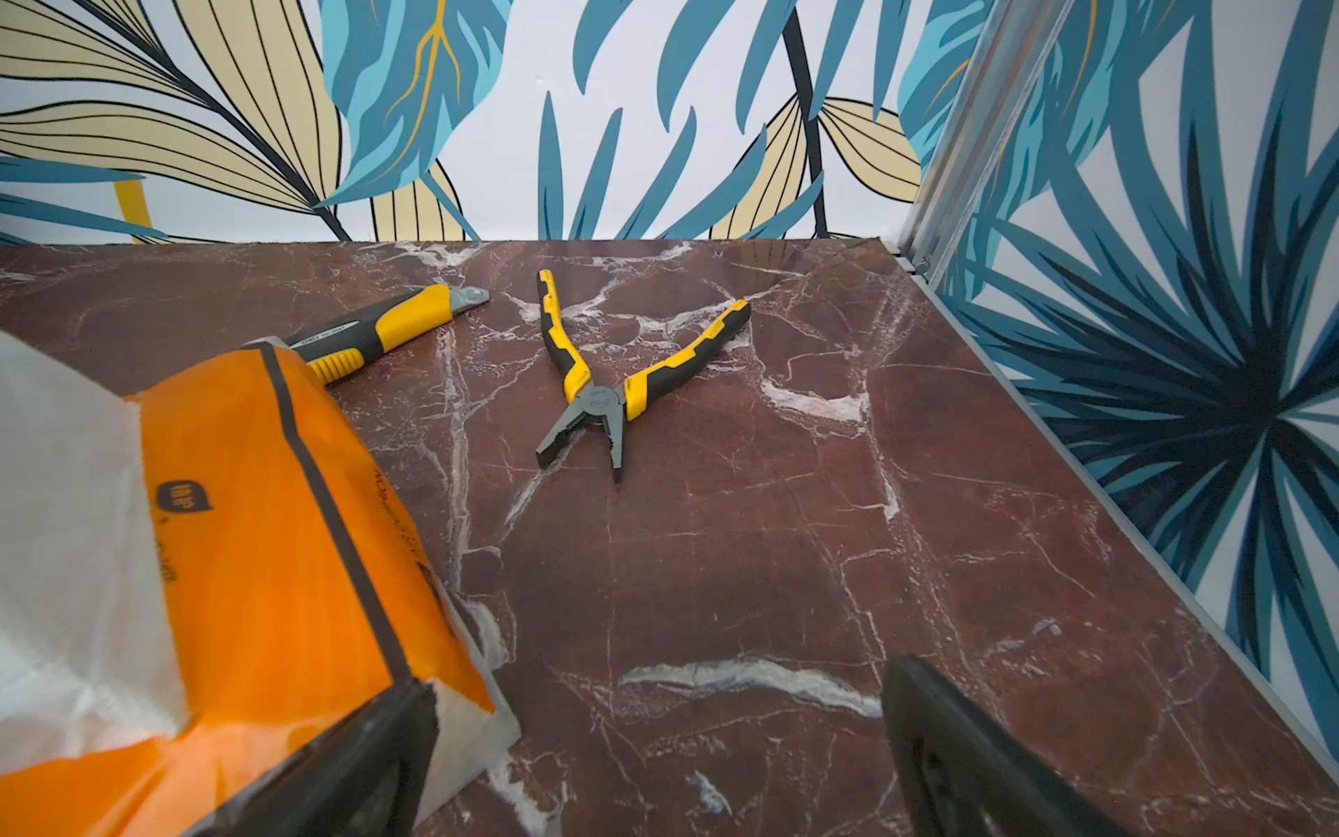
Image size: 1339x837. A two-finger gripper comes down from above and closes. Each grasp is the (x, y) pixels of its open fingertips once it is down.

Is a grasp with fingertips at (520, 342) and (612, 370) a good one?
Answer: Yes

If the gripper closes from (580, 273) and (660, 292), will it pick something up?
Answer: No

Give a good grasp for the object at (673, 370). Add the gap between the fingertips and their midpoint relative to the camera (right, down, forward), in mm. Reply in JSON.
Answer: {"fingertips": [[548, 384], [602, 376]], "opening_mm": 32, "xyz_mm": [-49, -18, 281]}

